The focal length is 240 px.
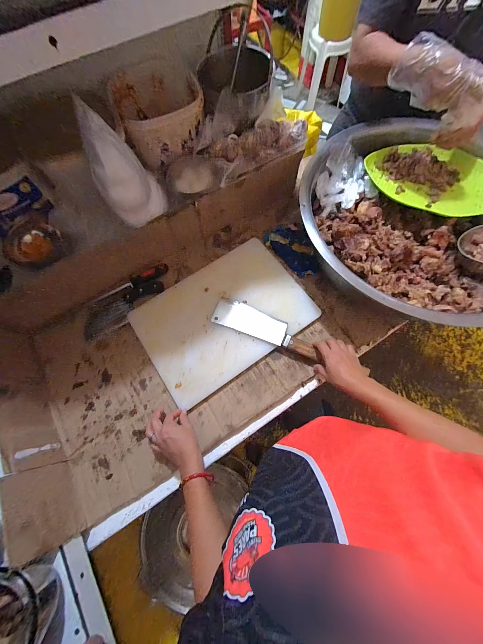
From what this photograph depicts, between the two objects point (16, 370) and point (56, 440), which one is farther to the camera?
point (56, 440)

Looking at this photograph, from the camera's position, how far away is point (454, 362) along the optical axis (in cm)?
139.3

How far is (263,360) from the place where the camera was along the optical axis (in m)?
0.618

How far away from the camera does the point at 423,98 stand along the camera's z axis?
538 millimetres

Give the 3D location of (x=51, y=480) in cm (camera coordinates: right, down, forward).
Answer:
(-39.5, 33.0, 50.2)

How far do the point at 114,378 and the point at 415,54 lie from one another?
1009 mm

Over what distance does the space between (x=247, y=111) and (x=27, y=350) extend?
789 millimetres

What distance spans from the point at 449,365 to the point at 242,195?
150.7 centimetres

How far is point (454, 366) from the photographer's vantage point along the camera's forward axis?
138.7cm

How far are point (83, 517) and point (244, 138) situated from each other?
3.265 feet

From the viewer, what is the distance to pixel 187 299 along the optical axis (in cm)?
66.4

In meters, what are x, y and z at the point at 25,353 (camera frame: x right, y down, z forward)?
(-0.443, 0.065, 0.494)

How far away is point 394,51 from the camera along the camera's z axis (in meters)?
0.535

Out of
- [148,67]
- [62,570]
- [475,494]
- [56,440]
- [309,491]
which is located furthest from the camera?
[148,67]

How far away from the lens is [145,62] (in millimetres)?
632

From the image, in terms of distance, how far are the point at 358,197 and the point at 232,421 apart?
0.691m

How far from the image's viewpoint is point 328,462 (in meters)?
0.287

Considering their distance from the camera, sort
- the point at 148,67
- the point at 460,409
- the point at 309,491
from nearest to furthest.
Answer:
the point at 309,491
the point at 148,67
the point at 460,409

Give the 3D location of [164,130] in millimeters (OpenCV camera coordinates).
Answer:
(-200, -496, 625)

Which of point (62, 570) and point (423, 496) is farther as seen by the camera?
point (62, 570)

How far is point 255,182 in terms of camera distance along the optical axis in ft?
2.308

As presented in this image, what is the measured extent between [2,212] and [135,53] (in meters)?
0.517
